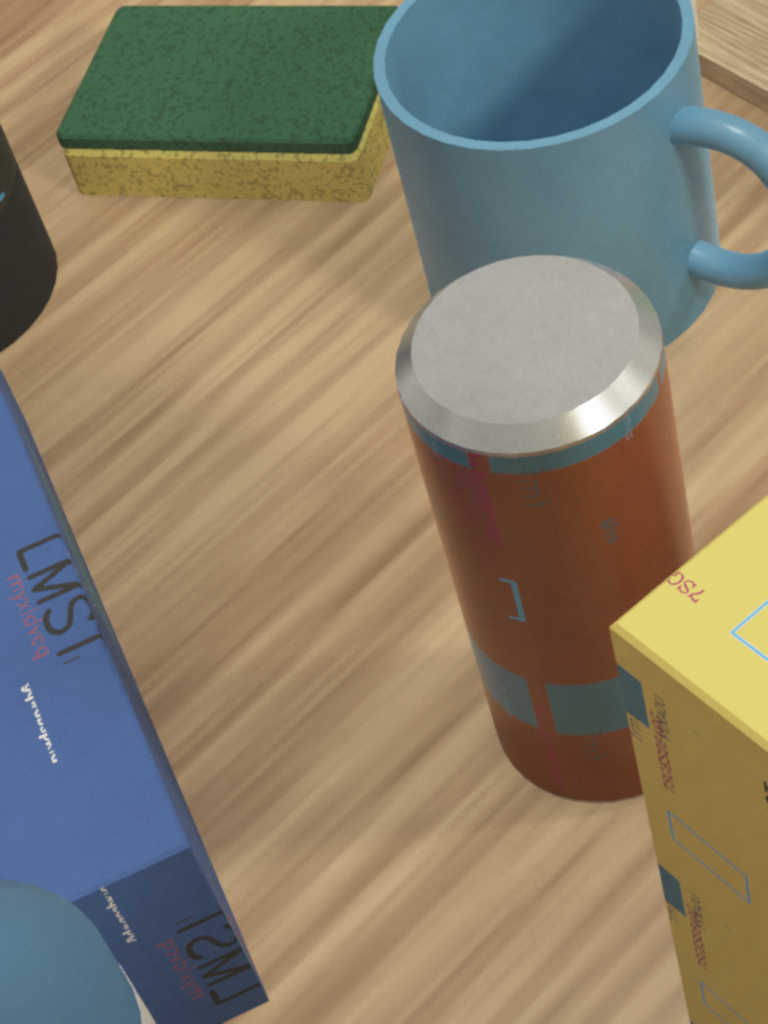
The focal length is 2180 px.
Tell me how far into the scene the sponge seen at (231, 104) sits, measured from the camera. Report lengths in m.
0.662 metres
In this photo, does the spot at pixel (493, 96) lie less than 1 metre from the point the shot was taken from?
yes
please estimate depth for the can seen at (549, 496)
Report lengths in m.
0.422 metres
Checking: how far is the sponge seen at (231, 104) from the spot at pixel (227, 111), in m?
0.003 metres
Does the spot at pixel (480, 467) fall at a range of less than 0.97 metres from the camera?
yes
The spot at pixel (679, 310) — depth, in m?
0.595 metres
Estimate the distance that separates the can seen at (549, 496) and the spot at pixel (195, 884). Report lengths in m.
0.112 metres
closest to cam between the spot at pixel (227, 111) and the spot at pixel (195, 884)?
the spot at pixel (195, 884)
